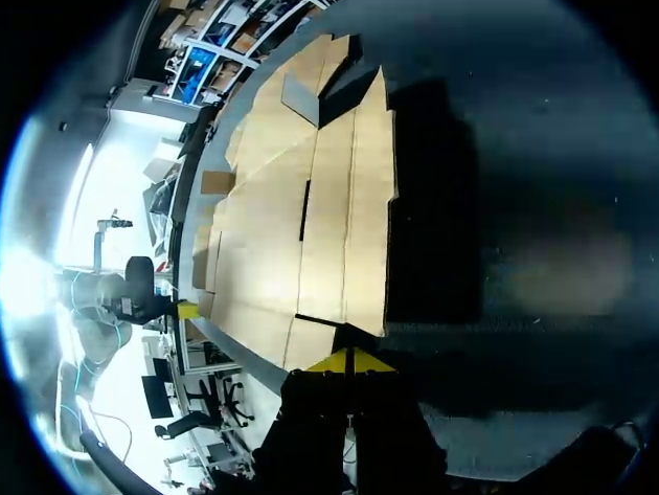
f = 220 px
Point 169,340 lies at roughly 109.0 cm from the camera.
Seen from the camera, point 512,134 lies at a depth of 6.3 cm.
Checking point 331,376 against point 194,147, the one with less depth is point 331,376.
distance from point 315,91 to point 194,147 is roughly 211.3 cm
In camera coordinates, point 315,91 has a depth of 17.3 cm.
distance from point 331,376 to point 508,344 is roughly 7.1 cm
